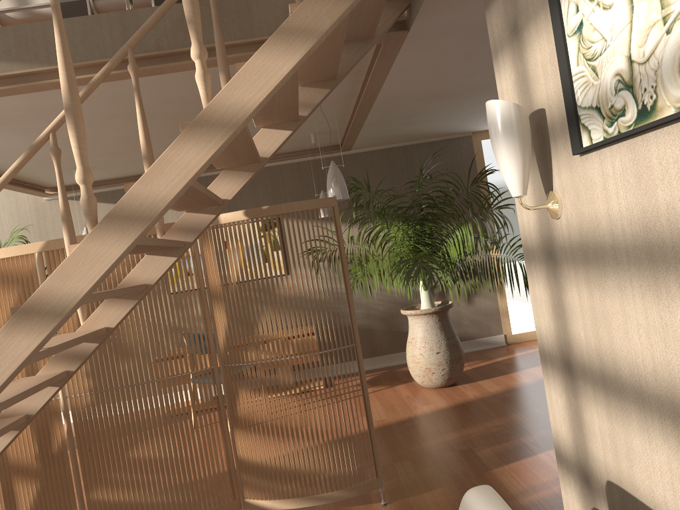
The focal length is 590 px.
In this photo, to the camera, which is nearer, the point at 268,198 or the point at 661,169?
the point at 661,169

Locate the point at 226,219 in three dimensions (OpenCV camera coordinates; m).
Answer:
(-0.58, -0.18, 3.00)

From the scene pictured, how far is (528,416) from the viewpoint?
13.5ft

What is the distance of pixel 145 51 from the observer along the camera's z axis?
9.56 feet

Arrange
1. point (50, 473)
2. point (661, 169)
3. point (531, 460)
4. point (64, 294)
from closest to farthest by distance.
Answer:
point (661, 169)
point (64, 294)
point (50, 473)
point (531, 460)

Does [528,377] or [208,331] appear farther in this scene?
[528,377]

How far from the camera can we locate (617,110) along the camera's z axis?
1252 mm

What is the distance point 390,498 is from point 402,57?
2462mm

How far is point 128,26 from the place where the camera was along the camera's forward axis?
2.91 m

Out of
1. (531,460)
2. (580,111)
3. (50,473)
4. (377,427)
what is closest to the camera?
(580,111)

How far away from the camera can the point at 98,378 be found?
2.92m

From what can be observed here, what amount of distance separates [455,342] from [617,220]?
3931 mm

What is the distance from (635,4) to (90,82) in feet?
7.92

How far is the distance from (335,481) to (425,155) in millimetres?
4289

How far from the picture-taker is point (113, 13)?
2.90 metres

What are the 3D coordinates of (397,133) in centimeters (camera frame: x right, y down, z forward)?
(57, -121, 587)

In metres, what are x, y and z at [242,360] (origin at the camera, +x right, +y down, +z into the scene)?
(-0.50, 0.55, 3.03)

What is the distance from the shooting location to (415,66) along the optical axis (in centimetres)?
362

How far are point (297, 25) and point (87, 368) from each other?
6.55 feet

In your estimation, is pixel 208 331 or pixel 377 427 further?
pixel 377 427

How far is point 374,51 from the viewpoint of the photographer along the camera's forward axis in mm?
3419

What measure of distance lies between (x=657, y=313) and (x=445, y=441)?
285cm

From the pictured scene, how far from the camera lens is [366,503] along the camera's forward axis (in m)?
3.16
